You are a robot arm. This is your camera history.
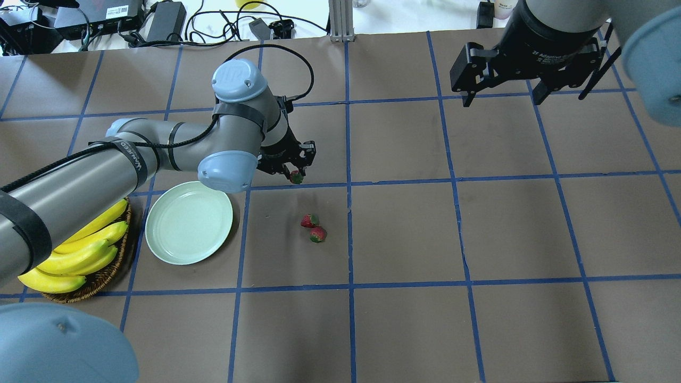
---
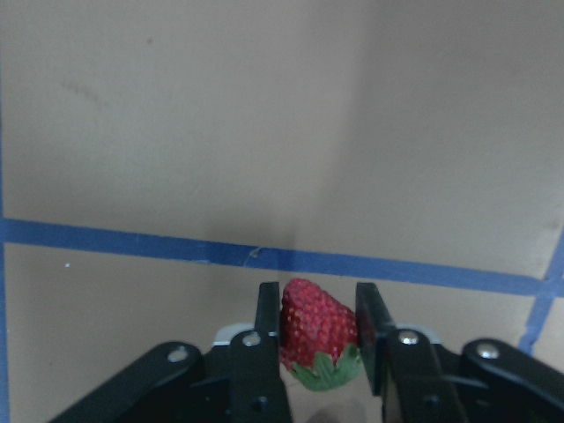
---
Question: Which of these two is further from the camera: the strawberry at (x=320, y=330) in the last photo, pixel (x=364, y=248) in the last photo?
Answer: pixel (x=364, y=248) in the last photo

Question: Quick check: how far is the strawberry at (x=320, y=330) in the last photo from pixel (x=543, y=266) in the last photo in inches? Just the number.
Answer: 4.6

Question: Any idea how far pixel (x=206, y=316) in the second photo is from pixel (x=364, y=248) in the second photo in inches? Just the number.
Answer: 2.9

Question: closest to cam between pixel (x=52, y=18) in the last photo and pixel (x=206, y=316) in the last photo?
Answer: pixel (x=52, y=18) in the last photo

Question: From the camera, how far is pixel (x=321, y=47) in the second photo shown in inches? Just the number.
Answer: 5.8

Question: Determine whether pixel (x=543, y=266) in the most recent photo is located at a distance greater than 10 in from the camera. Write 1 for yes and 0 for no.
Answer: 0

